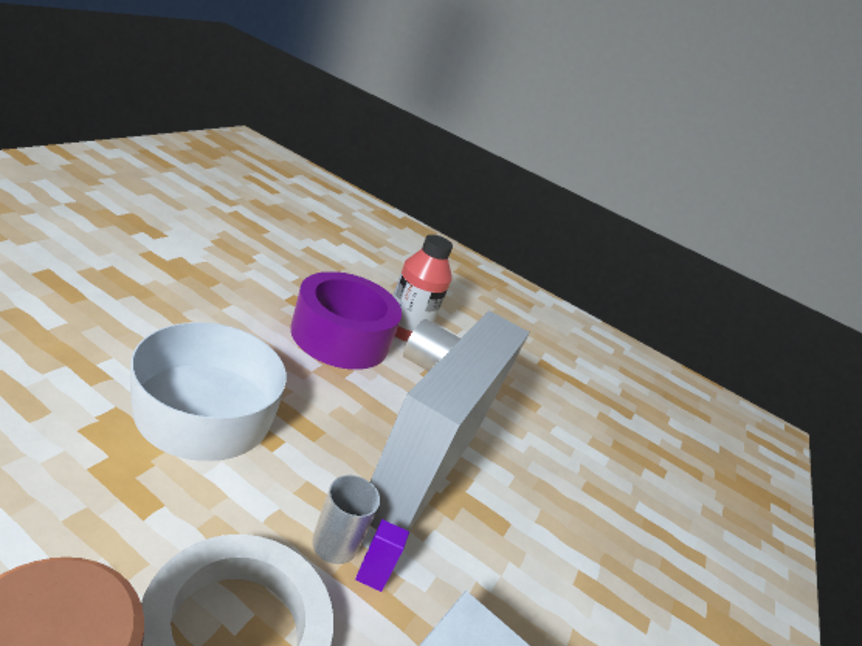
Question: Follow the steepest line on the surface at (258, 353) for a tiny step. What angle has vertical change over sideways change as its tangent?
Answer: 88°.

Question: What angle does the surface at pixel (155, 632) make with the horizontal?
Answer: 0°.

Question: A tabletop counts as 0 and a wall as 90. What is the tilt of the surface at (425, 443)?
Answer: 90°.

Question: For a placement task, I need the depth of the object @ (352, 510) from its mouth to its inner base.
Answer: 4.8 centimeters.

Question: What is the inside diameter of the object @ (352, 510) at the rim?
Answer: 3.3 centimeters.

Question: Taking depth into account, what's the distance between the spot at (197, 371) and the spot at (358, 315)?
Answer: 20.2 centimeters.

